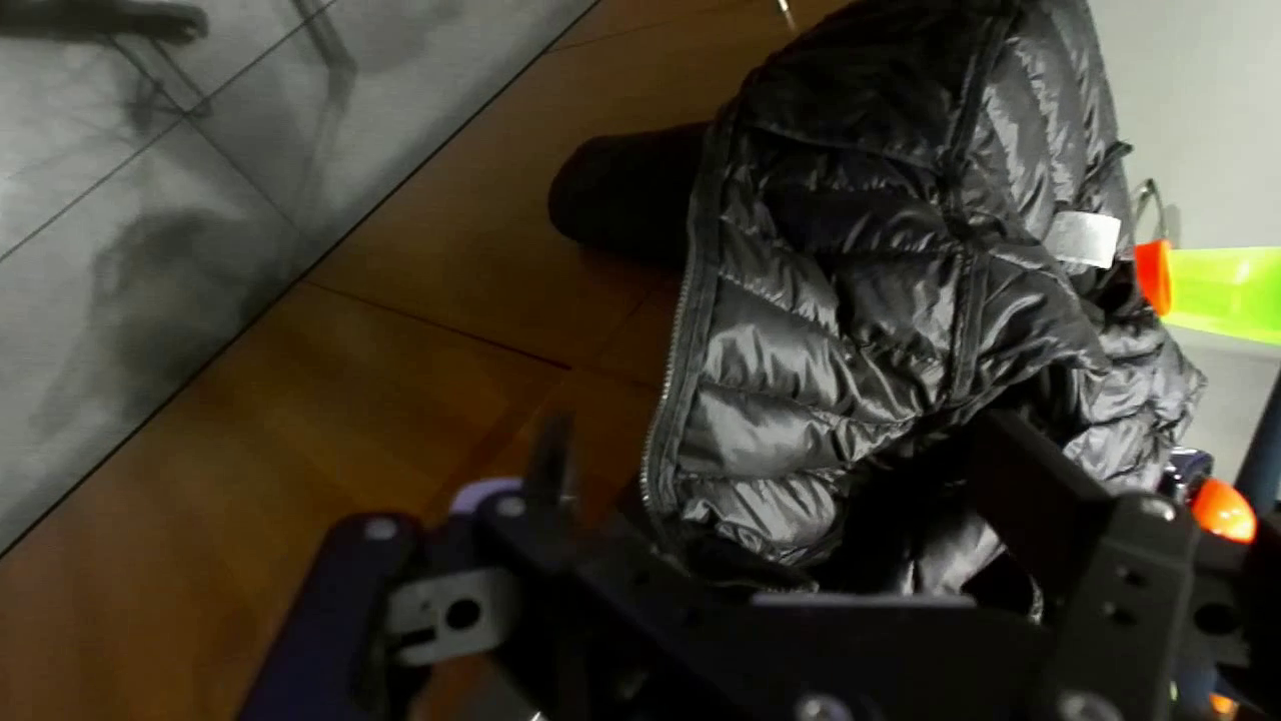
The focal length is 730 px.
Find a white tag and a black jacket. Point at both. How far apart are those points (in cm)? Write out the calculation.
White tag: pixel (1083, 238), depth ≈ 48.3 cm
Black jacket: pixel (802, 349), depth ≈ 33.5 cm
Difference in the image plane ≈ 23.0 cm
Depth difference = 48.3 - 33.5 = 14.8 cm
Total distance = sqrt(difference in the image plane^2 + depth difference^2) = sqrt(23.0^2 + 14.8^2) = 27.4 cm
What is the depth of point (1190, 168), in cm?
71.4
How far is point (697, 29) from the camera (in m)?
0.861
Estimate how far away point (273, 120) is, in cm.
103.6
